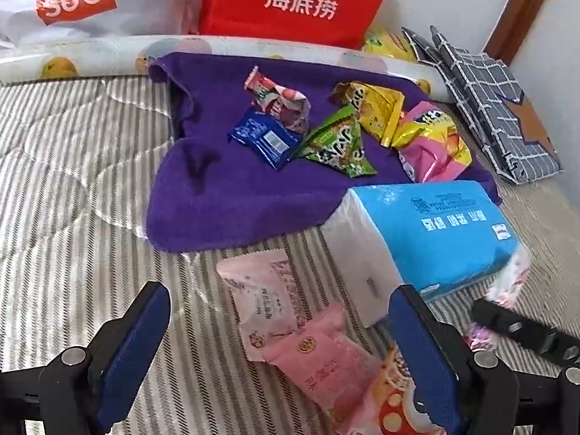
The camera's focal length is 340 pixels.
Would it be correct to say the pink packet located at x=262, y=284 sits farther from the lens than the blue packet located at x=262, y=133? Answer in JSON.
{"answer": "no"}
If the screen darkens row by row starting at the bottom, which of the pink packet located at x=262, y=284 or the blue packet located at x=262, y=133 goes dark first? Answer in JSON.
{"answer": "the pink packet"}
